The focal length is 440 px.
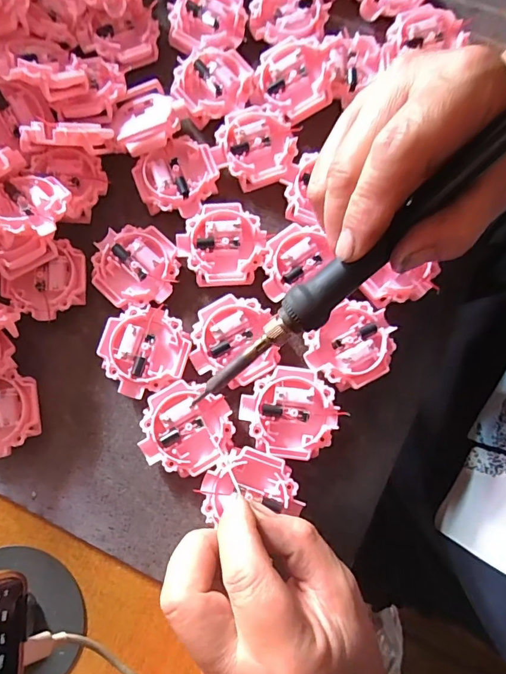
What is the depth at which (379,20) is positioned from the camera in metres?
0.362

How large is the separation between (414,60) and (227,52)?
171mm

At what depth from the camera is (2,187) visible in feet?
0.849

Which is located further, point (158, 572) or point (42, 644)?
point (158, 572)

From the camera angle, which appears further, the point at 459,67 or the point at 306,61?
the point at 306,61

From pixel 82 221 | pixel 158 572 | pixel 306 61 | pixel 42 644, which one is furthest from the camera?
pixel 306 61

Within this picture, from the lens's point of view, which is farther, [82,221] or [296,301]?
[82,221]

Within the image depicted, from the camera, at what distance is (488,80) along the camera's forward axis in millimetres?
186

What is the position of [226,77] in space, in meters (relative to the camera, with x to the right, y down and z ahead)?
(-0.024, -0.169, 0.318)

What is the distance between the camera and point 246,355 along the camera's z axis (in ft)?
0.743

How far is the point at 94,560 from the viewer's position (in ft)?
0.766

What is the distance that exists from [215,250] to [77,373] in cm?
11.6

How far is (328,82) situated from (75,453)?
11.29 inches

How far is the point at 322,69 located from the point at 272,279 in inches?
5.78

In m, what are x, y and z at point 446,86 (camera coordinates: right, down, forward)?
(0.066, -0.087, 0.183)

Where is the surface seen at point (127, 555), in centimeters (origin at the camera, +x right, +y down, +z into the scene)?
(-7.5, 12.9, 23.2)

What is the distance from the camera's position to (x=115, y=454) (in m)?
0.248

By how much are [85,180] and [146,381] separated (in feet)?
0.457

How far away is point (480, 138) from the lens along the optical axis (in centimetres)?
19.5

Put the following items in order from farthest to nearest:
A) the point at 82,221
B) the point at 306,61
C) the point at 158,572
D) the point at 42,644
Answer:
the point at 306,61 > the point at 82,221 > the point at 158,572 > the point at 42,644

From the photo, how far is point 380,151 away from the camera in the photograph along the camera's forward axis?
0.598ft

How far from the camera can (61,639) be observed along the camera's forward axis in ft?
0.630
